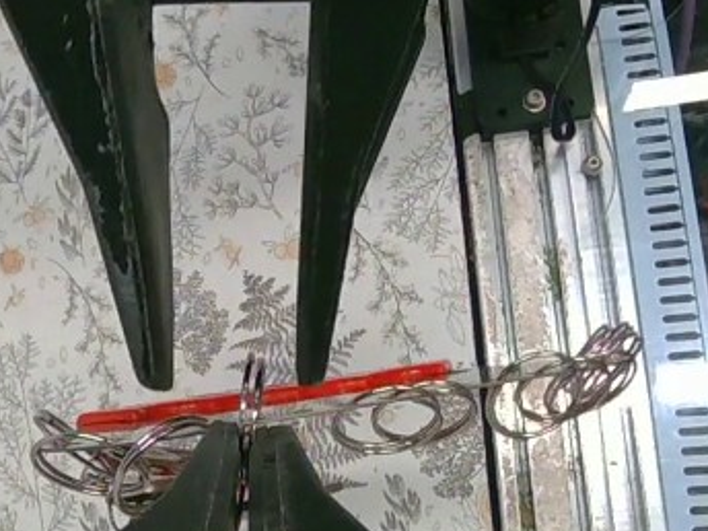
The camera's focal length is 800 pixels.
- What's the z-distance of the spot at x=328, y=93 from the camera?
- 116 mm
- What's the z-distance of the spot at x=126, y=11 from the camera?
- 122 mm
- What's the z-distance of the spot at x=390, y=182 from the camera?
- 536 mm
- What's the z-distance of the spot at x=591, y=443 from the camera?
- 476 mm
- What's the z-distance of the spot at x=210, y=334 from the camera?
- 525 mm
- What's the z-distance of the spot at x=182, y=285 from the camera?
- 536 mm
